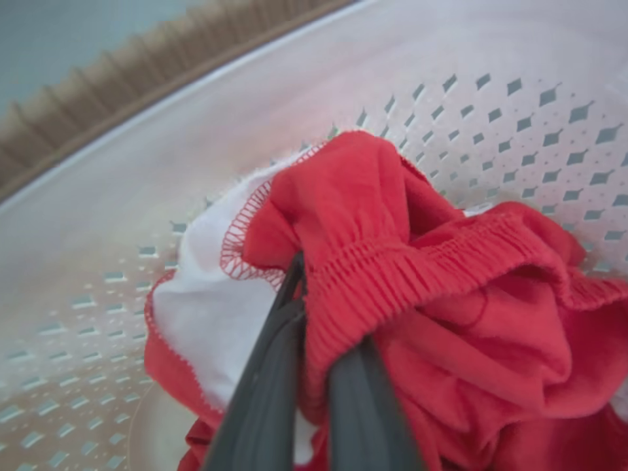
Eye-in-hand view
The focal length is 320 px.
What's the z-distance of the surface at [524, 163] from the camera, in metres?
0.142 metres
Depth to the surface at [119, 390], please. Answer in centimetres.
15.2 centimetres
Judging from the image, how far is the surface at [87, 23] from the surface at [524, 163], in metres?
0.313 metres
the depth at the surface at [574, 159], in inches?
4.9 inches
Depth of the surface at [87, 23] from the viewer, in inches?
9.3 inches
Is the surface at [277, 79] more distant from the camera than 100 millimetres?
No
